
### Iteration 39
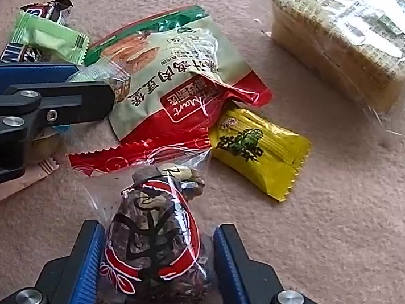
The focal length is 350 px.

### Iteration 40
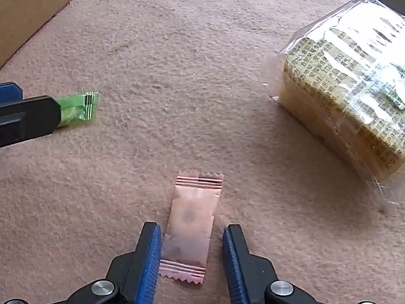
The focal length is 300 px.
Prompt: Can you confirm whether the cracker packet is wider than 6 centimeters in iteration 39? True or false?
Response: false

